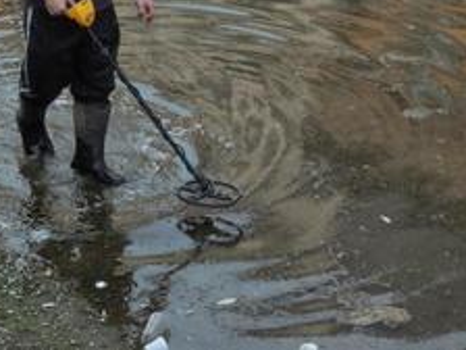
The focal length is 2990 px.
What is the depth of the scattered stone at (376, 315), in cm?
1282.1
